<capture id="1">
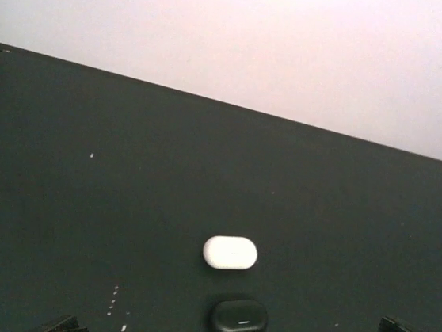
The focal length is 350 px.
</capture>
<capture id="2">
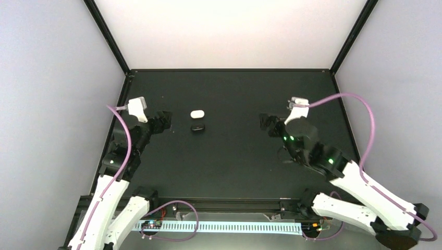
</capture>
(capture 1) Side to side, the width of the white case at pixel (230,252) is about four centimetres.
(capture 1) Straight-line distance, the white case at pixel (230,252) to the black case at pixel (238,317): seven centimetres.
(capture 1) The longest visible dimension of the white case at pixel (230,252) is seven centimetres.
